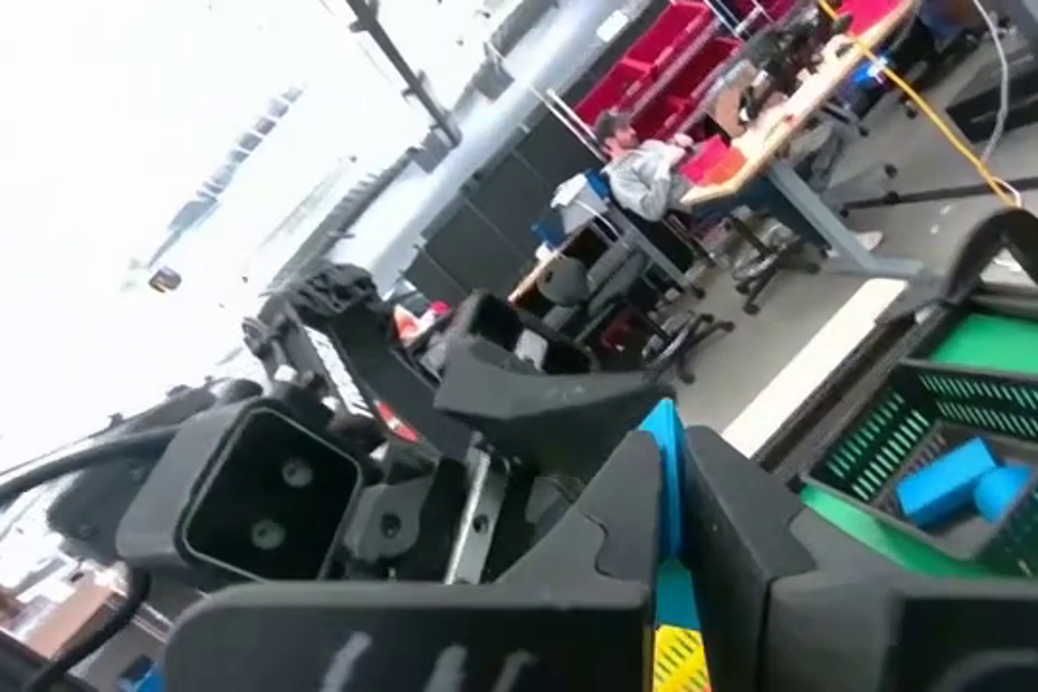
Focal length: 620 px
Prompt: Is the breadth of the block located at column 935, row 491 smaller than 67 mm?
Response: Yep

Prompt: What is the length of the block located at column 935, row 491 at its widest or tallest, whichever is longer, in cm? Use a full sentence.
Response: At its longest, the block located at column 935, row 491 measures roughly 6.1 cm.

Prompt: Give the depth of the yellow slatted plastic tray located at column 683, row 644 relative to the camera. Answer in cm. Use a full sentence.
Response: From the viewpoint of this photo, the yellow slatted plastic tray located at column 683, row 644 is 42.9 cm away.

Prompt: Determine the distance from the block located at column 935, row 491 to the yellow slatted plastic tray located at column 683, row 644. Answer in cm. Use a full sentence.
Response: The segment joining the block located at column 935, row 491 and the yellow slatted plastic tray located at column 683, row 644 has a length of 19.5 cm.

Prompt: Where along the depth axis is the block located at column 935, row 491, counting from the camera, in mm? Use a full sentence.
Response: In this image, the depth of the block located at column 935, row 491 is roughly 379 mm.

